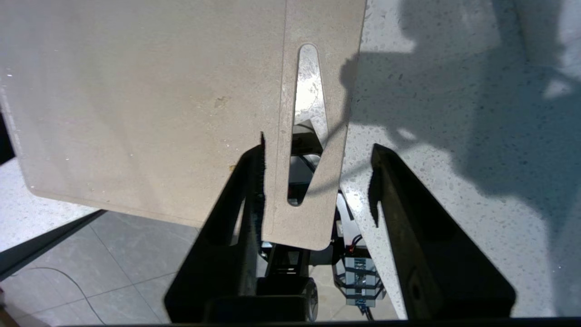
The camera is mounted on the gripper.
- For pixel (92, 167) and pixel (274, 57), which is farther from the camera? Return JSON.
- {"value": "pixel (92, 167)"}
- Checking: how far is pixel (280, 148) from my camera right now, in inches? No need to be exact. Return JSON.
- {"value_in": 11}
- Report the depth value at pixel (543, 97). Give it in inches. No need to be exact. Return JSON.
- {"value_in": 9}
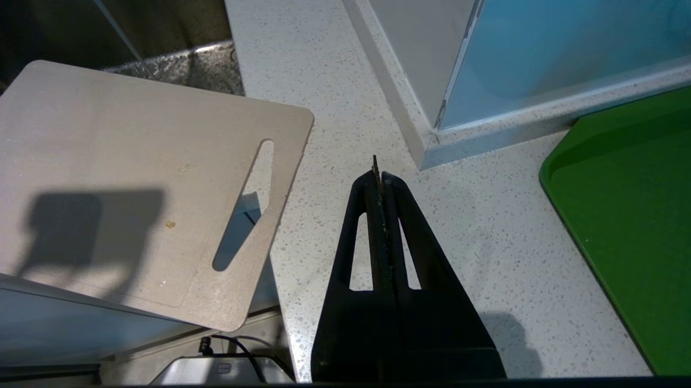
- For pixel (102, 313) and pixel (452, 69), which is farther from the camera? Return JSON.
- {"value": "pixel (102, 313)"}
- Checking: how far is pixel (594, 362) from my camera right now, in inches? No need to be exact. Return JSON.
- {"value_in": 12}
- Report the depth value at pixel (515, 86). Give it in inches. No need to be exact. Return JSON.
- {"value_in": 13}
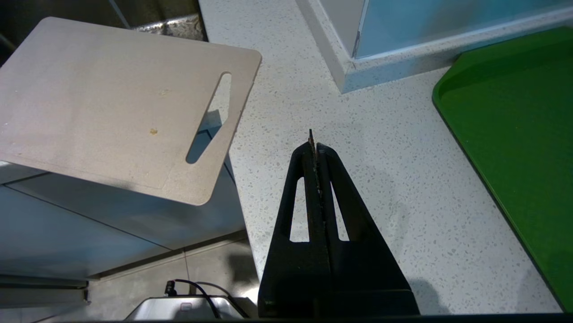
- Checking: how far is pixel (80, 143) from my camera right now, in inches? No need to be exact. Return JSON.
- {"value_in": 15}
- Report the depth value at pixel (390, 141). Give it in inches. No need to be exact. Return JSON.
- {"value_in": 15}
